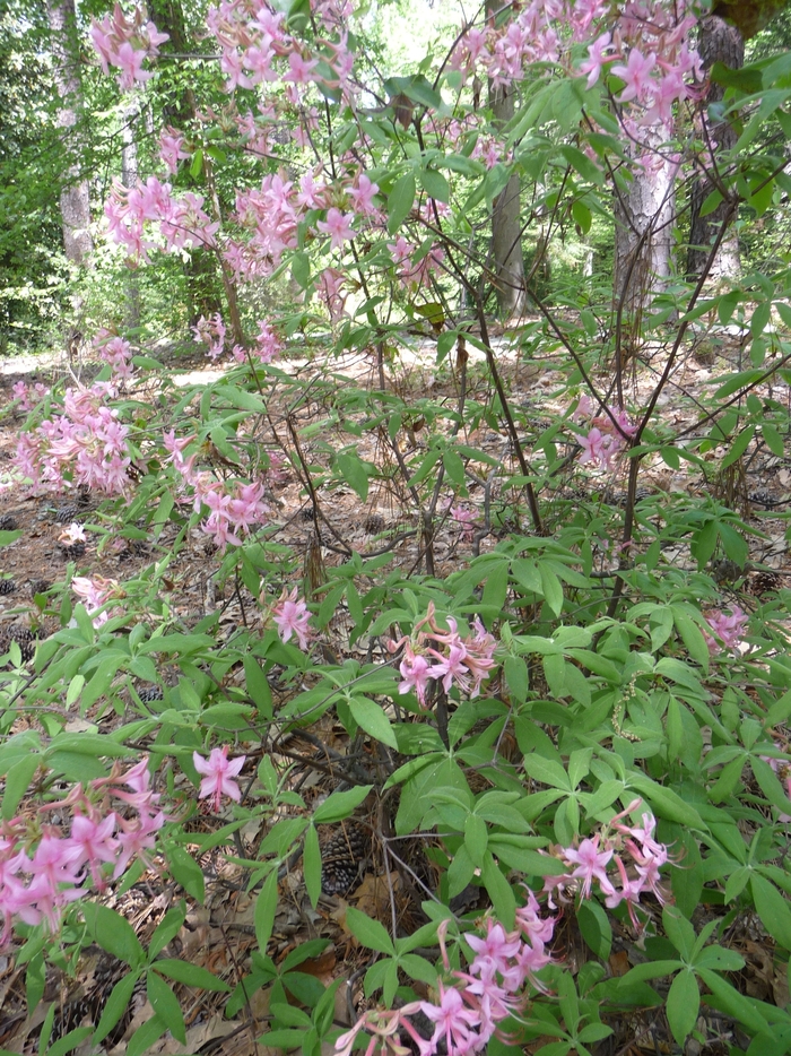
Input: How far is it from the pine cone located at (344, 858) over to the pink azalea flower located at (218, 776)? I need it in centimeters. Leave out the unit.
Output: 41.1
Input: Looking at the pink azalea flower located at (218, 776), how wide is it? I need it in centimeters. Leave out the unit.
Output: 3.2
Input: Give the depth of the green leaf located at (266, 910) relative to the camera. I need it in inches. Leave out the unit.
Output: 24.3
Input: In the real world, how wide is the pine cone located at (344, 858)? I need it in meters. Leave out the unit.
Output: 0.054
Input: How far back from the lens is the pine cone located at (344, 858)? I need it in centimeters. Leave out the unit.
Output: 98.7
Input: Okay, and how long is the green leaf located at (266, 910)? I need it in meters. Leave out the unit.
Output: 0.063
